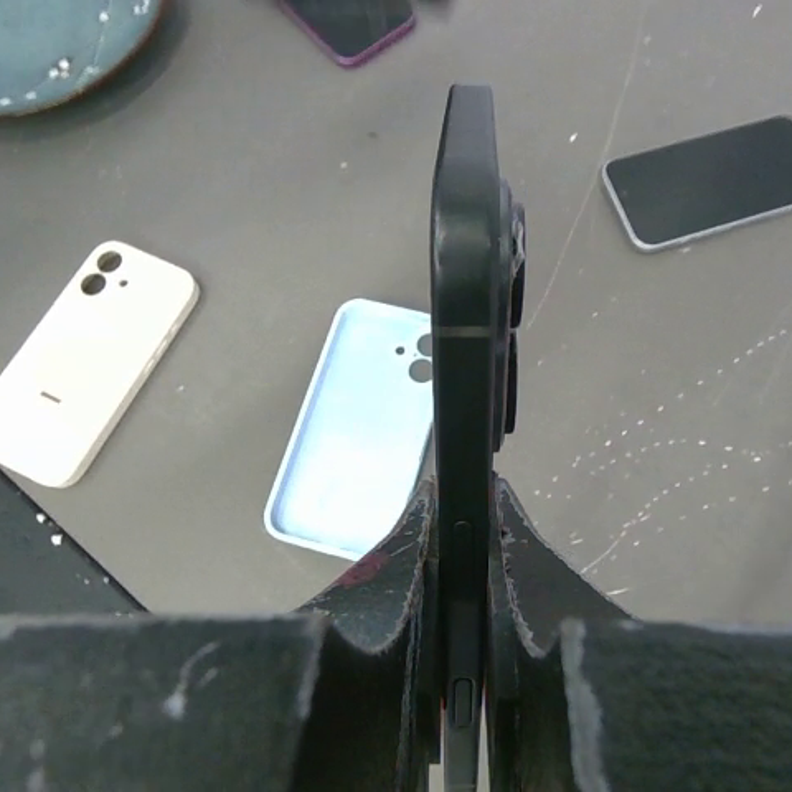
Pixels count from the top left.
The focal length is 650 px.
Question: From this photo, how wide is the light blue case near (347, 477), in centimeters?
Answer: 7.8 cm

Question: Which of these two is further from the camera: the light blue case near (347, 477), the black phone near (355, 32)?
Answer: The black phone

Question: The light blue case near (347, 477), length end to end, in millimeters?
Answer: 155 mm

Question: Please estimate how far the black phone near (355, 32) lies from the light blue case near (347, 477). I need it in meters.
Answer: 0.332 m

